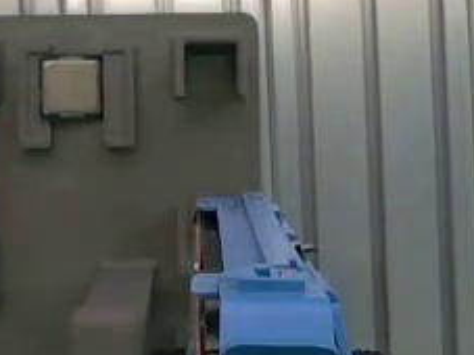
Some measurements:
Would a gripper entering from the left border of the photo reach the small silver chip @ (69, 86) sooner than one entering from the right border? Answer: yes
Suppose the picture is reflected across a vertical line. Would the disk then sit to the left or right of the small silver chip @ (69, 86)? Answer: left
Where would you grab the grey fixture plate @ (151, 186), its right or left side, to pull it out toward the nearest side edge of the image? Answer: left
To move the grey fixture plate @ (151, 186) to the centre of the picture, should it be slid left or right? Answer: right
